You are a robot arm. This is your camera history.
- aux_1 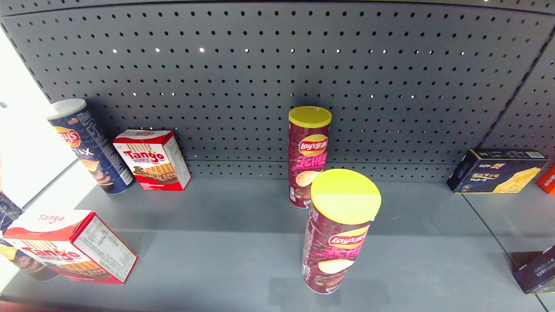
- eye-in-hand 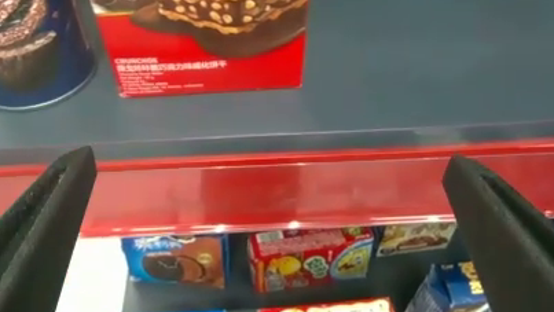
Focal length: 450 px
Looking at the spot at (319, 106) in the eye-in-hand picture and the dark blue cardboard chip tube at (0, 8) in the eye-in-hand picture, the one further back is the spot at (319, 106) in the eye-in-hand picture.
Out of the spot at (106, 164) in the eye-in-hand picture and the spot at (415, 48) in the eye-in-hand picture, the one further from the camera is the spot at (415, 48) in the eye-in-hand picture.
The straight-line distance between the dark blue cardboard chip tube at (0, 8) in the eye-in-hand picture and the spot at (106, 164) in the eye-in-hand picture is 7.8 centimeters.
